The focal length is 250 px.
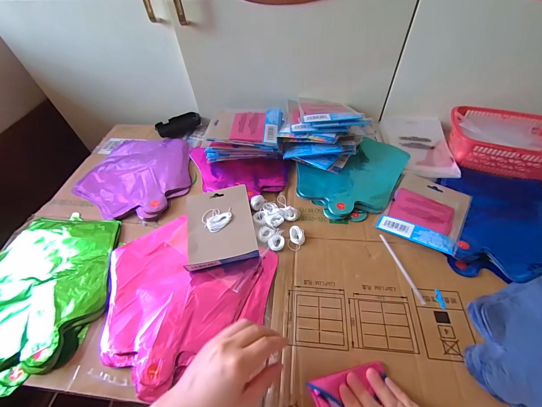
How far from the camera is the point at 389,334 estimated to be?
0.346 m

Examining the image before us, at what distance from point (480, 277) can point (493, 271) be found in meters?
0.030

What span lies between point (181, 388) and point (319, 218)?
1.038ft

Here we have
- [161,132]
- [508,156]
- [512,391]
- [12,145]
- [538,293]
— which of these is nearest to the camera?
[512,391]

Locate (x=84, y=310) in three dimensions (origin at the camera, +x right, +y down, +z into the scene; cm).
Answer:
(-27.4, 15.7, 37.4)

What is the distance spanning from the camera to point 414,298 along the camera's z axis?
0.370 meters

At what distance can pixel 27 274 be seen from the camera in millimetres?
425

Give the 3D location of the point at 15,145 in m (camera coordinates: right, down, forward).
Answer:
(-0.841, -0.192, 0.836)

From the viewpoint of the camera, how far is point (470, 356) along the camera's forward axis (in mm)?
313

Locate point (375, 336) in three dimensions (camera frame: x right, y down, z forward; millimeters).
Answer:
(142, 180, 344)

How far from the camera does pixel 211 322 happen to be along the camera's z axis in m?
0.350

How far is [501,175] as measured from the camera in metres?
0.517

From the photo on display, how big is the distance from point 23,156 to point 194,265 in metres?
0.914

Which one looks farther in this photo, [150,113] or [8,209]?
[150,113]

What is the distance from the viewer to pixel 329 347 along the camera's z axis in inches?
13.35

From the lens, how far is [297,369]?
324 mm

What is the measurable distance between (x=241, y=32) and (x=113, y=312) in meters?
0.634

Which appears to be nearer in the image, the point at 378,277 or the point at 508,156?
the point at 378,277

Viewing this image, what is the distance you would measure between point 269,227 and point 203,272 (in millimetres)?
132

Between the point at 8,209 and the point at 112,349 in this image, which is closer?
the point at 112,349

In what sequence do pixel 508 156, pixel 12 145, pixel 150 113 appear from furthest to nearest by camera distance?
pixel 150 113 > pixel 12 145 > pixel 508 156

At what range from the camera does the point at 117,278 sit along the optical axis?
402 millimetres

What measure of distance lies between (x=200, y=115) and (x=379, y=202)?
49.8cm
